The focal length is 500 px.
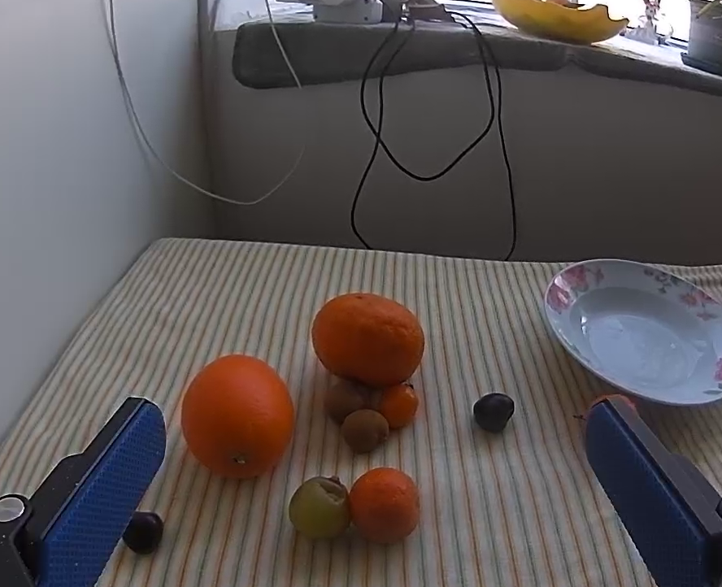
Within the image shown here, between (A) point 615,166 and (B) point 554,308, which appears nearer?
(B) point 554,308

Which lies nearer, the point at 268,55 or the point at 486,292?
the point at 486,292

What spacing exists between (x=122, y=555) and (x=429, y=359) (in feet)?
0.806

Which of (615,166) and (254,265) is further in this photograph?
(615,166)

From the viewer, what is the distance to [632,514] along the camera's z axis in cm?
8.0

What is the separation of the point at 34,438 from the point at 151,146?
333mm

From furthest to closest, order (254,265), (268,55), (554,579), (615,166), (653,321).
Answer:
(615,166) → (268,55) → (254,265) → (653,321) → (554,579)

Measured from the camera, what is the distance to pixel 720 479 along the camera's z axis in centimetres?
24.8

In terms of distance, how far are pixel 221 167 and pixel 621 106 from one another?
1.820 feet

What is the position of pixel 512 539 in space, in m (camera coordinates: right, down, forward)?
(0.080, 0.134, 0.238)

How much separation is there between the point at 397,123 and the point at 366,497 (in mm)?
492

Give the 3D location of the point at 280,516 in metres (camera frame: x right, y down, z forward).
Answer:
(-0.045, 0.123, 0.252)

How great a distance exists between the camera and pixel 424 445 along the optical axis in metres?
0.299

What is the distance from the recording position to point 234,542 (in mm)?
237

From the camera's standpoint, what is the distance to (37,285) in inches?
12.74

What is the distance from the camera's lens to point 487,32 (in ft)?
1.783

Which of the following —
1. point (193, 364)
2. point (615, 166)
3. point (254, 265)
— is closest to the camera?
point (193, 364)

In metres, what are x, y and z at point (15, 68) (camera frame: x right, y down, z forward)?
(-0.241, -0.149, 0.257)

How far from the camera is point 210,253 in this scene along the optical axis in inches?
18.49

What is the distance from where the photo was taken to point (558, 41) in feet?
1.852

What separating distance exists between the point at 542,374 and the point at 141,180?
0.424 m

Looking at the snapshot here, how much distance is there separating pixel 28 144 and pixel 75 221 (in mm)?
90

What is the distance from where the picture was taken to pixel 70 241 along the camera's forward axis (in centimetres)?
36.2
